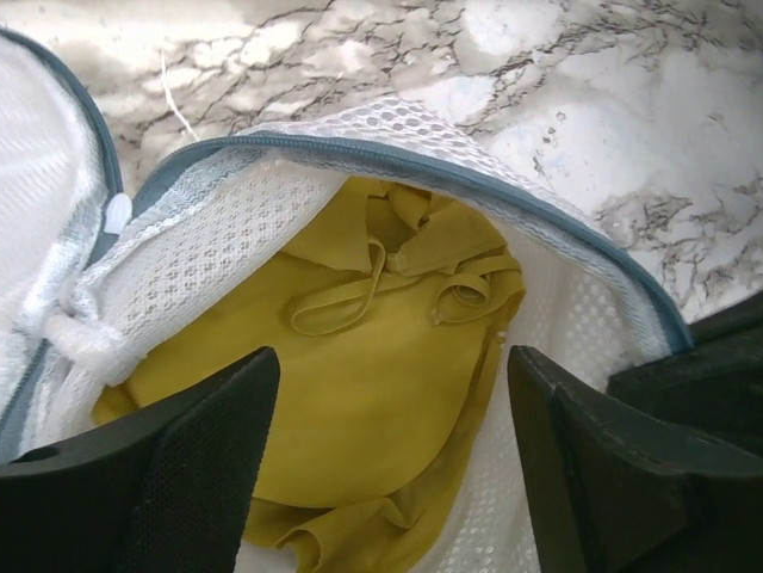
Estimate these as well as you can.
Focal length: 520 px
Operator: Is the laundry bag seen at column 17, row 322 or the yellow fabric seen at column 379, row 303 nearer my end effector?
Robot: If you compare the laundry bag and the yellow fabric, the one nearest the gripper jaws is the yellow fabric.
